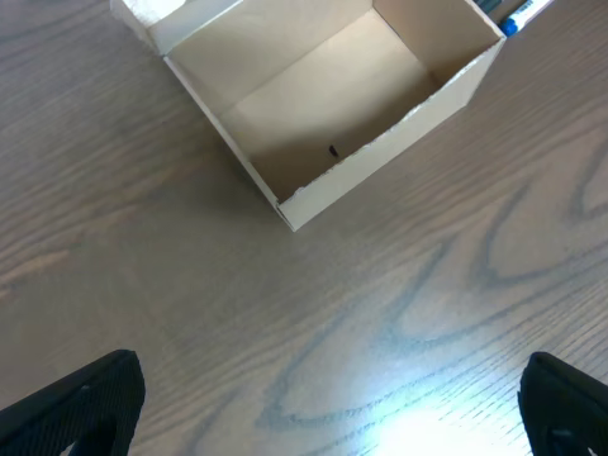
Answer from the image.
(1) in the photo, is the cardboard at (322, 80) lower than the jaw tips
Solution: No.
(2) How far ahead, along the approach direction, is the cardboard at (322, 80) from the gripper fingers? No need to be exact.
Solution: 0.33 m in the pointing direction.
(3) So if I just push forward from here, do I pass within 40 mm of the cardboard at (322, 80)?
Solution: yes
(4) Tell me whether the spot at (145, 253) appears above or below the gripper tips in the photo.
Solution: In the photo, the spot at (145, 253) is above the gripper tips.
